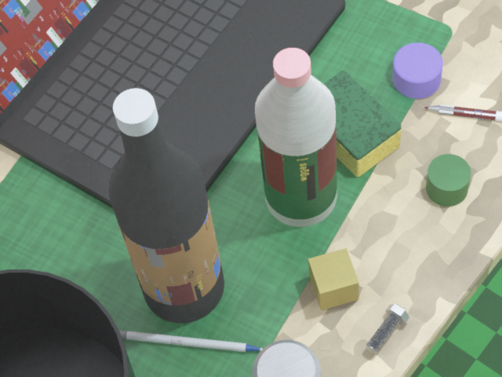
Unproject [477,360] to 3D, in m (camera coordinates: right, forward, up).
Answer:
(0.328, 1.774, -0.248)

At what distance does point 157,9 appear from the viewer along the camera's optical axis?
1.278m

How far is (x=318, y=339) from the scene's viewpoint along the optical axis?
1.097 metres

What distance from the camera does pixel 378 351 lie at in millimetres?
1088

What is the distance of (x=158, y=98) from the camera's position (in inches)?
48.05

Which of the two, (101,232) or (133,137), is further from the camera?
(101,232)

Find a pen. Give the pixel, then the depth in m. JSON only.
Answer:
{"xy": [187, 342], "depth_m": 1.096}

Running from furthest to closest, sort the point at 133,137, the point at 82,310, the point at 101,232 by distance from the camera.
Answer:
the point at 101,232, the point at 82,310, the point at 133,137

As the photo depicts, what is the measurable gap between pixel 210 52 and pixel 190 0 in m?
0.071

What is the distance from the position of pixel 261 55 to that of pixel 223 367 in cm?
33.1

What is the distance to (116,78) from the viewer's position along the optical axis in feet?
4.057

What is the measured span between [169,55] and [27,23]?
146mm

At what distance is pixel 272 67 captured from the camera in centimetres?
123.0

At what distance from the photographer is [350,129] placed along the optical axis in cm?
115.7

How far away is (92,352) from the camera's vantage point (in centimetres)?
110.1

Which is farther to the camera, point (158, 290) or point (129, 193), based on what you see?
point (158, 290)

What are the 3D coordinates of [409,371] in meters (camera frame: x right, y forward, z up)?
(0.140, 1.082, -0.161)

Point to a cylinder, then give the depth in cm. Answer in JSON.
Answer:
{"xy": [448, 180], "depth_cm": 113.4}

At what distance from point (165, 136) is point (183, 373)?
24.3cm
